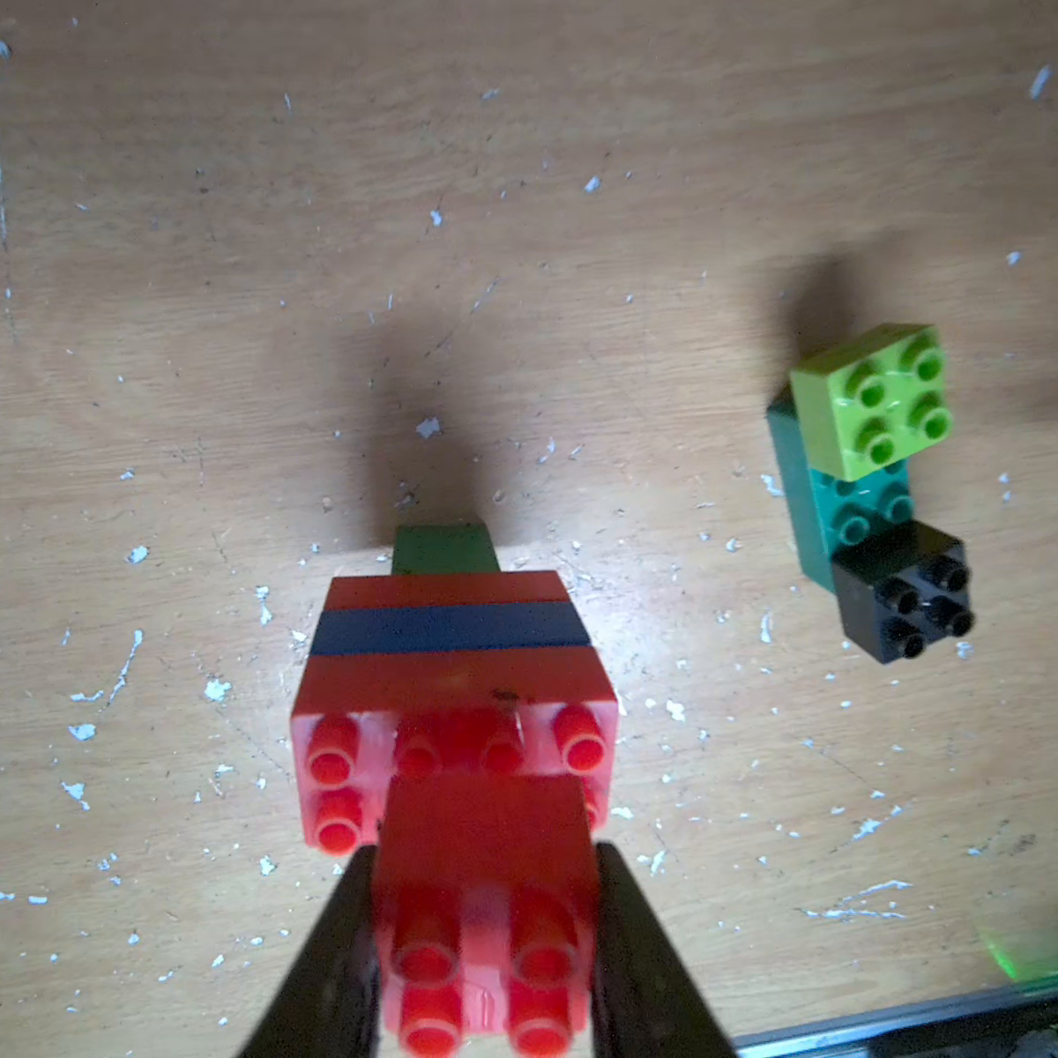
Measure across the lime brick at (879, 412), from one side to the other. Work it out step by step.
Real size ~ 3.4 cm
Edges: (848, 343), (900, 459)
Size in the image = sqrt((900 - 848)**2 + (459 - 343)**2) = 127 px
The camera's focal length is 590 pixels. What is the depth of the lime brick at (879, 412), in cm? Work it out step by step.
Distance = focal length * real size / size in the image = 590 * 3.4 / 127 = 15.8 cm
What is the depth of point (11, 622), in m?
0.198
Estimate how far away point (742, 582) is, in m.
0.224
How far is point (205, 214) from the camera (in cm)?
16.6
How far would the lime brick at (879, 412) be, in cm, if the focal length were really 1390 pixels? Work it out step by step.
Distance = focal length * real size / size in the image = 1390 * 3.4 / 127 = 37.2 cm
